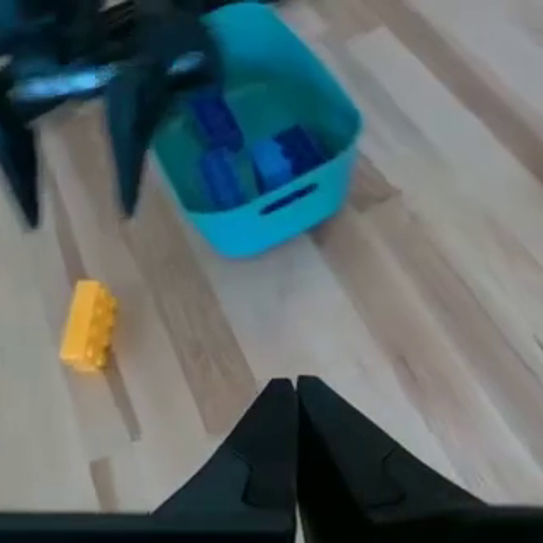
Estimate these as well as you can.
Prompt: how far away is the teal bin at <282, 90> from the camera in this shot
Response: It's 50.4 cm away.

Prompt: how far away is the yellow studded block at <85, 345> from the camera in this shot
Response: It's 40.9 cm away.

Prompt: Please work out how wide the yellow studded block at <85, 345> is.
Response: My estimate is 3.3 cm.

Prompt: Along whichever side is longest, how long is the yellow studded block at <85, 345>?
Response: Looks like 6.9 cm.

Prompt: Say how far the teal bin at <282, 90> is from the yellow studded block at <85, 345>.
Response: 29.1 cm or so.

